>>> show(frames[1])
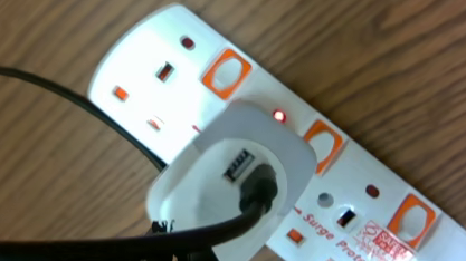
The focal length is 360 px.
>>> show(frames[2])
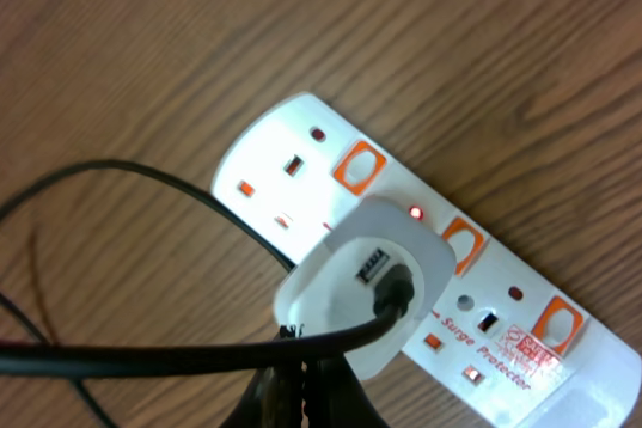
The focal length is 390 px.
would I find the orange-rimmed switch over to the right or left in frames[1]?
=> Right
